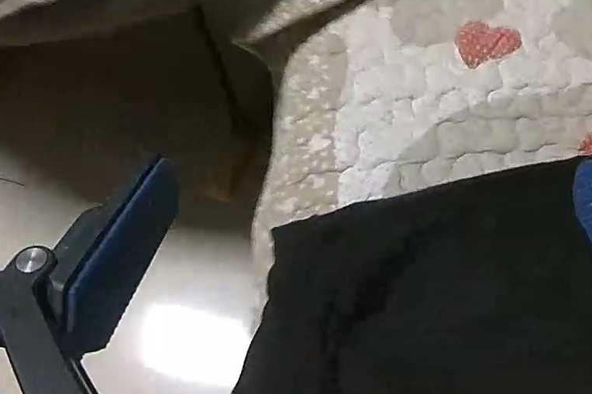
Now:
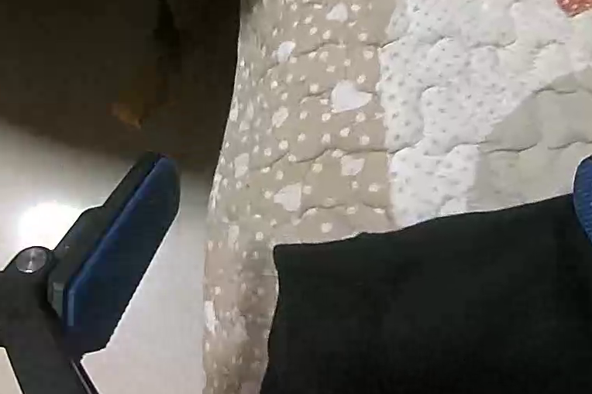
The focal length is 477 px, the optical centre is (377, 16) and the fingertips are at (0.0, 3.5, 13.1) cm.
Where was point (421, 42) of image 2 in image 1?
[360, 103]
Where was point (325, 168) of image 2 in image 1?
[306, 185]
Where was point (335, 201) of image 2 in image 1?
[310, 203]
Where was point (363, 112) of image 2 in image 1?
[325, 150]
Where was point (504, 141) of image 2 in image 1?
[411, 157]
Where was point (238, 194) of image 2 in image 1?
[266, 212]
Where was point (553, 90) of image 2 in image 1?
[450, 121]
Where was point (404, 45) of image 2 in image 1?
[349, 107]
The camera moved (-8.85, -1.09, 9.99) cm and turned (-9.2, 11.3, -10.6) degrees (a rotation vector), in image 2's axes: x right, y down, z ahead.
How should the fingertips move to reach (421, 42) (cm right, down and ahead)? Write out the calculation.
Match in image 1: (360, 103)
Lens distortion: small
Corrected for the turn = (360, 103) rotated by (9.2, -11.3, 10.6) degrees = (256, 14)
Disparity in x = 256 - 421 = -165 px
Pixels from centre = 256 - 377 = -121 px
Depth = (focal length * move right - pixels from centre * move ahead) / disparity = (477 * (-8.85) - (-121) * 9.99) / (-165) = (-4221.45 - (-1208.79)) / (-165) = -3012.66 / (-165) = 18.3 cm
Right of the camera = (x - centre x) * depth / focal length = (421 - 377) * 18.3 / 477 = 1.7 cm
Down from the camera = (y - centre y) * depth / focal length = (42 - 16) * 18.3 / 477 = 1.0 cm
From the fingertips = (right, down, depth) - fingertips = (1.7, 1.0, 18.3) - (0.0, 3.5, 13.1) = (1.7, -2.5, 5.2) cm
Would closing now pinch that exact spot? no
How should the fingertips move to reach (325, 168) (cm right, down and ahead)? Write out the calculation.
Match in image 1: (306, 185)
Lens distortion: small
Corrected for the turn = (306, 185) rotated by (9.2, -11.3, 10.6) degrees = (187, 85)
Disparity in x = 187 - 325 = -138 px
Pixels from centre = 187 - 377 = -190 px
Depth = (focal length * move right - pixels from centre * move ahead) / disparity = (477 * (-8.85) - (-190) * 9.99) / (-138) = (-4221.45 - (-1898.1)) / (-138) = -2323.35 / (-138) = 16.8 cm
Right of the camera ≈ -1.9 cm
Down from the camera ≈ 5.6 cm
From the fingertips = (right, down, depth) - fingertips = (-1.9, 5.6, 16.8) - (0.0, 3.5, 13.1) = (-1.9, 2.1, 3.7) cm
Would closing now pinch that exact spot? no
